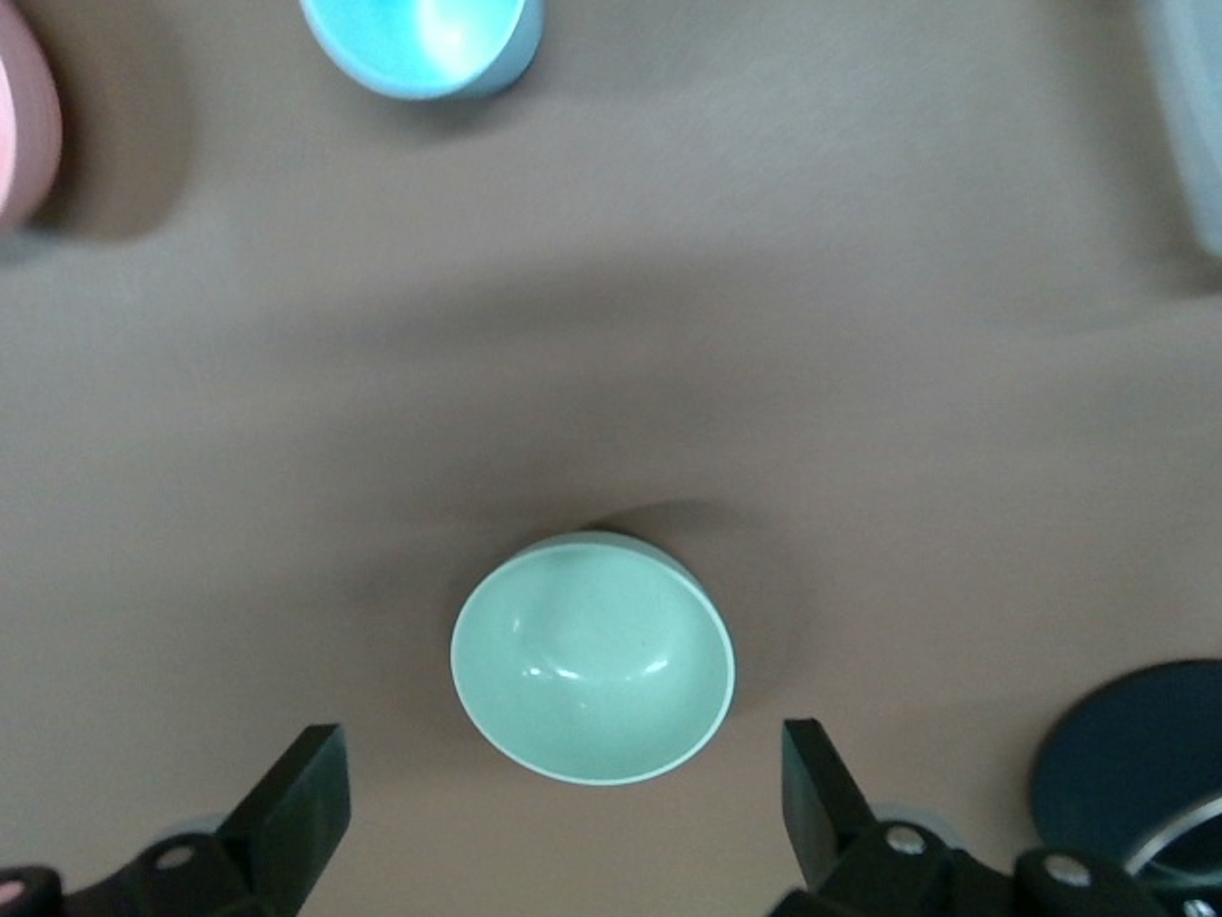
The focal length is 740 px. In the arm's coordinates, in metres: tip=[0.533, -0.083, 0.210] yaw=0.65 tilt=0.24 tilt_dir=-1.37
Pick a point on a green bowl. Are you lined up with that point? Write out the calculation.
Green bowl: at (592, 654)
Spot straight below the gripper: (634, 441)
Gap right in the picture ≈ -0.022 m
Gap up in the picture ≈ -0.119 m
Picture right, in the arm's axes = (cos(yaw), sin(yaw)) = (cos(0.65), sin(0.65)) = (0.796, 0.605)
Picture up, in the arm's axes = (-sin(yaw), cos(yaw)) = (-0.605, 0.796)
Move = gap right · picture right + gap up · picture up = -0.022 · (0.796, 0.605) + (-0.119) · (-0.605, 0.796) = (0.054, -0.108) m
Goal = tip + move = (0.533, -0.083) + (0.054, -0.108) = (0.587, -0.191) m
Length of the move = √(0.054² + (-0.108)²) = 0.121 m
Lined up (within 0.02 m)? 0.121 ≥ 0.02, so no
